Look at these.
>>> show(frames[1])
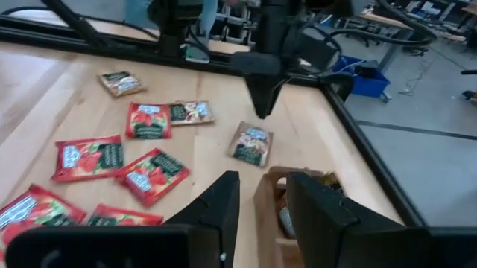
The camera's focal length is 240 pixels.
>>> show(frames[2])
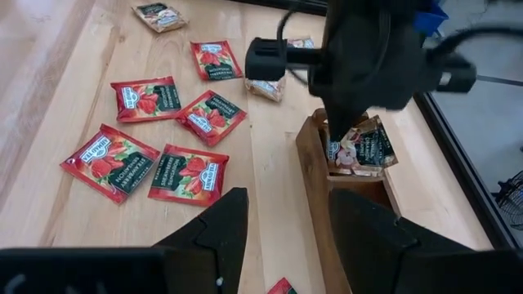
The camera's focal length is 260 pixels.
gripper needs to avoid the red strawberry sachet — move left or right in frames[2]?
right

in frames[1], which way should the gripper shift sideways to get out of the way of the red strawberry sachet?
right

